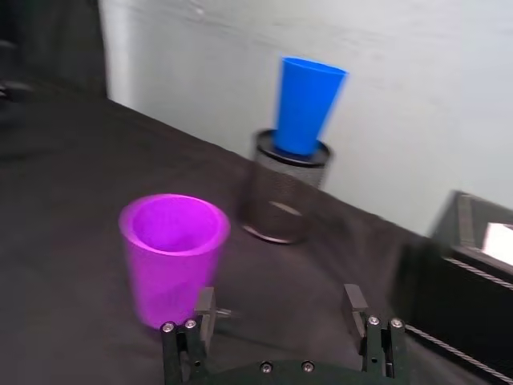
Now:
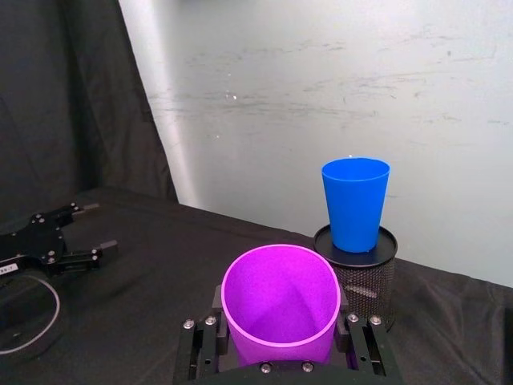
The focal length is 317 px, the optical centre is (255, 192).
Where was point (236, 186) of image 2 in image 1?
[178, 111]
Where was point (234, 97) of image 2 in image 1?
[199, 11]
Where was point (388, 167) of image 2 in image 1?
[343, 71]
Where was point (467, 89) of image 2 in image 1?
[422, 64]
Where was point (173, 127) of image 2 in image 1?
[122, 27]
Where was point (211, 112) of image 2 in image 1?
[169, 21]
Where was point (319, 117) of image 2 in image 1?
[281, 56]
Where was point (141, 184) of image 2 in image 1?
[70, 78]
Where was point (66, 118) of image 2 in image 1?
out of view
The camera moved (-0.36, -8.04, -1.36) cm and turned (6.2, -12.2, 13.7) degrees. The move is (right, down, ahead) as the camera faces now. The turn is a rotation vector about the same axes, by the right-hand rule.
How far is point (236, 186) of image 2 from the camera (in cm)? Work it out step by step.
Match in image 1: (178, 111)
Lens distortion: small
Corrected for the turn = (178, 111) rotated by (-6.2, 12.2, -13.7) degrees = (235, 160)
Disparity in y = 160 - 186 = -26 px
Pixels from centre = 160 - 192 = -32 px
Depth = (focal length * move down - pixels from centre * move ahead) / disparity = (317 * (-8.04) - (-32) * (-1.36)) / (-26) = (-2548.68 - 43.52) / (-26) = -2592.2 / (-26) = 99.7 cm
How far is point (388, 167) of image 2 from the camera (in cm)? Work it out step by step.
Match in image 1: (343, 71)
Lens distortion: small
Corrected for the turn = (343, 71) rotated by (-6.2, 12.2, -13.7) degrees = (386, 75)
Disparity in y = 75 - 167 = -92 px
Pixels from centre = 75 - 192 = -117 px
Depth = (focal length * move down - pixels from centre * move ahead) / disparity = (317 * (-8.04) - (-117) * (-1.36)) / (-92) = (-2548.68 - 159.12) / (-92) = -2707.8 / (-92) = 29.4 cm
